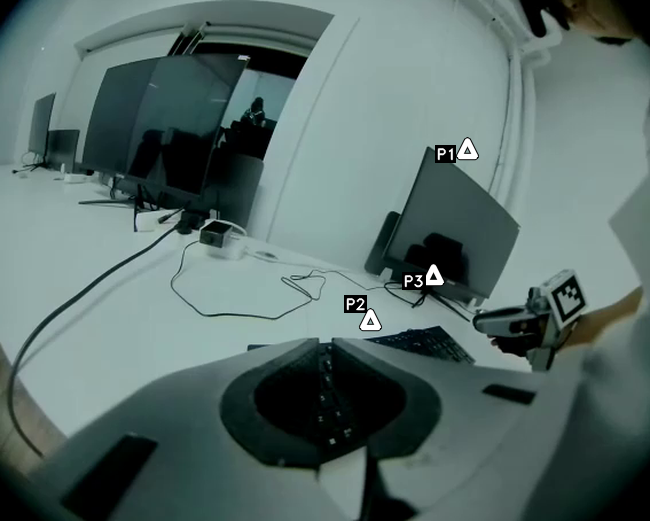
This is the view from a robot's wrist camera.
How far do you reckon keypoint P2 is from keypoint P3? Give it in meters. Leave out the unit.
0.333
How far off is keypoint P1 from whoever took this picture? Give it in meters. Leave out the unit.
0.619
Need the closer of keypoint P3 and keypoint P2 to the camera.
keypoint P2
